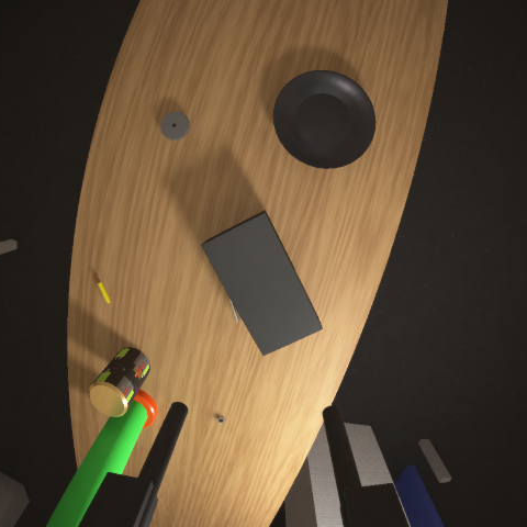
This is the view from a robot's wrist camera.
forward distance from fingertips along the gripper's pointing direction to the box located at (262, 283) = 283 mm
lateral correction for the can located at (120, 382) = left 216 mm
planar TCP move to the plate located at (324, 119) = right 83 mm, up 231 mm
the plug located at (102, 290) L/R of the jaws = left
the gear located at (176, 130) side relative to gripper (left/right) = left
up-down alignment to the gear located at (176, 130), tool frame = up 216 mm
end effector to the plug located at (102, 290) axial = 322 mm
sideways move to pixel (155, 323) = left 187 mm
